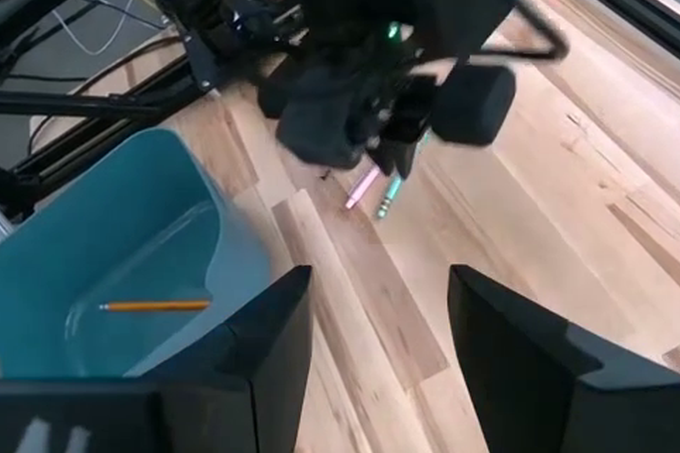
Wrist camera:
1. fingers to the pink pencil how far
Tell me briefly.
I'd put it at 0.364 meters.
